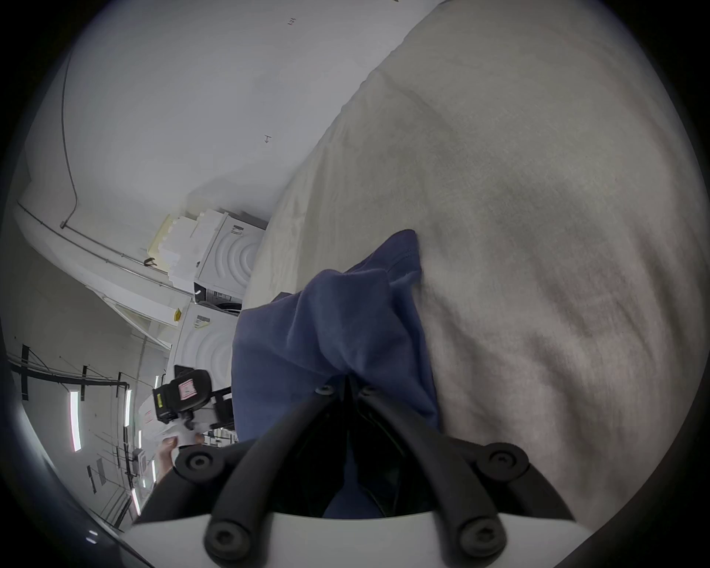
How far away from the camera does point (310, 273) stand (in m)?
0.231

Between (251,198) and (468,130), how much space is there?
152.6cm

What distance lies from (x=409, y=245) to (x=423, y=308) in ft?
0.122

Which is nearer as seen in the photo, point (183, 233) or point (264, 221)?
point (183, 233)

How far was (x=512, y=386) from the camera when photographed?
51 mm

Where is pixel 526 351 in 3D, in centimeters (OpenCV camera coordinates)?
(5.5, 2.2, 5.1)

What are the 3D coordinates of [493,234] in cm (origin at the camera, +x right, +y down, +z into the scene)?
(5.6, -2.1, 7.3)

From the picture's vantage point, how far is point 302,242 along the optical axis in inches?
12.00

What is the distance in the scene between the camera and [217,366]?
86.3cm

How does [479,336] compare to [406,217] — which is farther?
[406,217]

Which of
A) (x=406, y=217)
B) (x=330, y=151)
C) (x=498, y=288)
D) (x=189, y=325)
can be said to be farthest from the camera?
(x=189, y=325)

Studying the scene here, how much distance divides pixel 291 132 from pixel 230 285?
921 millimetres

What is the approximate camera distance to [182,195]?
1.170 m

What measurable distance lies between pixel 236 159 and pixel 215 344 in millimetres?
1076

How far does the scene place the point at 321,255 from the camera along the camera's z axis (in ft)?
0.726

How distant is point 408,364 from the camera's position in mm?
87

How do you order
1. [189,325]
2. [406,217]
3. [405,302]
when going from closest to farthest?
[405,302], [406,217], [189,325]

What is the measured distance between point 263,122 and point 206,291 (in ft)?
3.244

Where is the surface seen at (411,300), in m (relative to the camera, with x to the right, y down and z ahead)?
(0.028, 0.008, 0.100)

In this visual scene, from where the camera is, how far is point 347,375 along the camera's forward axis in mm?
97

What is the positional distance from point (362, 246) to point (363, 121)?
10.25 inches

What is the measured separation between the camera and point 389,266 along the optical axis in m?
0.120

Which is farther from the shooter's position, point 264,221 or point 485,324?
point 264,221
